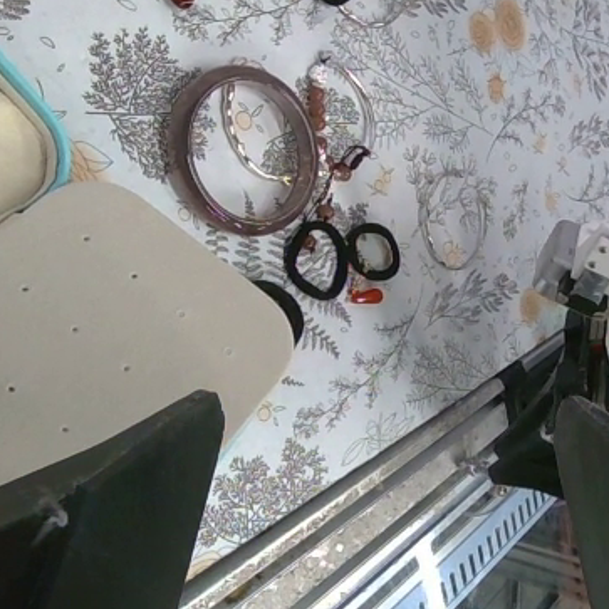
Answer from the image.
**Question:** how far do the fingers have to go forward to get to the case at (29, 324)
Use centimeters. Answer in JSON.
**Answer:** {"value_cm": 4.9}

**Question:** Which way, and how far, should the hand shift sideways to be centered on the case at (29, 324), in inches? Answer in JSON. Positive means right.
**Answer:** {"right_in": -4.4}

